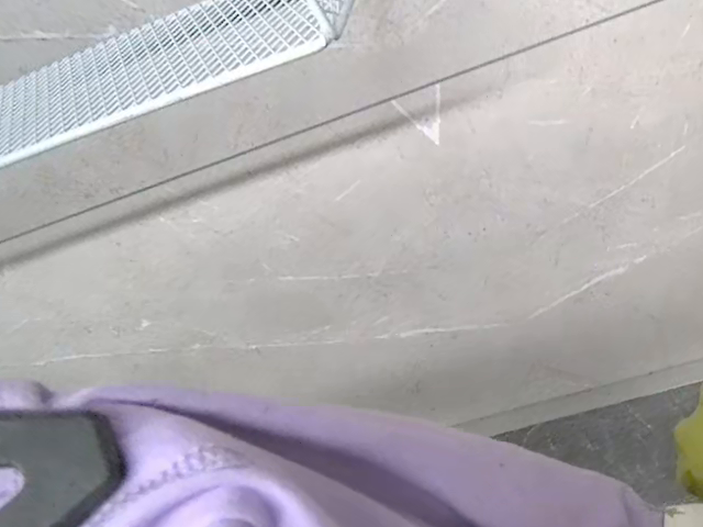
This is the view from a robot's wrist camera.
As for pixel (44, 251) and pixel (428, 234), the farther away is pixel (44, 251).
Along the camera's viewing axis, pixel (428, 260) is 507 mm out.
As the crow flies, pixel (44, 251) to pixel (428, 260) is 254 mm.
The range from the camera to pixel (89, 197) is 549 mm.
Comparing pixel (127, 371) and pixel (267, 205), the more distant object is pixel (127, 371).
